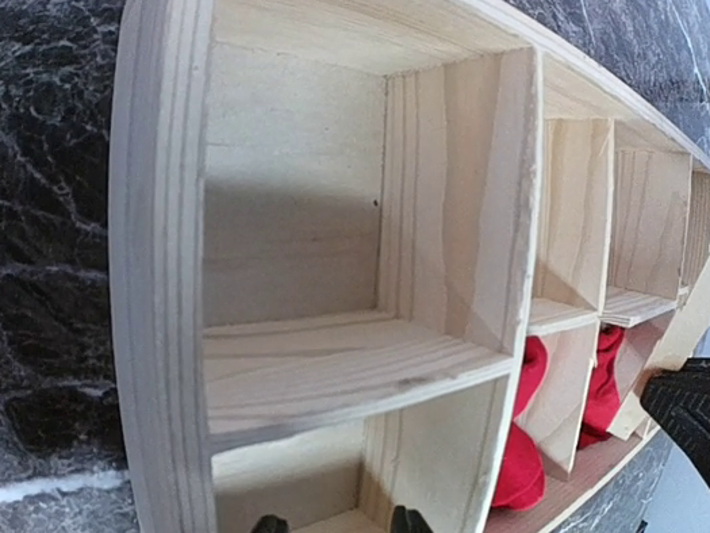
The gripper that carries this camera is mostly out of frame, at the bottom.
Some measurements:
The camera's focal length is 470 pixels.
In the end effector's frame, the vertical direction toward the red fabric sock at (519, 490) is down.
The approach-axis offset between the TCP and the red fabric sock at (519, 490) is 3 centimeters.
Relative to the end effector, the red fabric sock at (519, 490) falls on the right.
